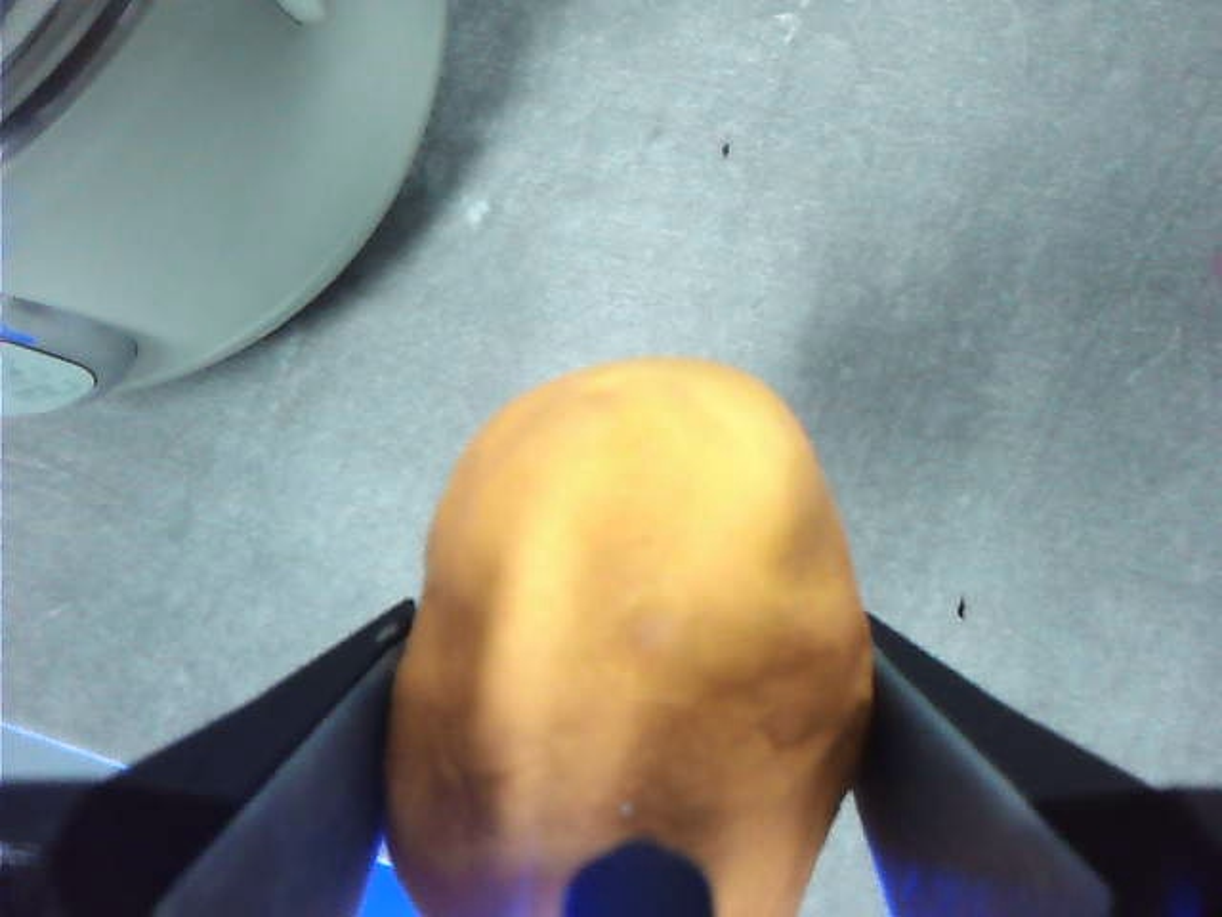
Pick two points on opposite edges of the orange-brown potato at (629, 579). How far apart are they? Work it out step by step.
Actual span ≈ 5.5 cm
Endpoints: (629, 360), (629, 837)
Apparent span = 837 - 360 = 477 px
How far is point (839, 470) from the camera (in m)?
0.274
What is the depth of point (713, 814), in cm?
8.7
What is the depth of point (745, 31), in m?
0.291
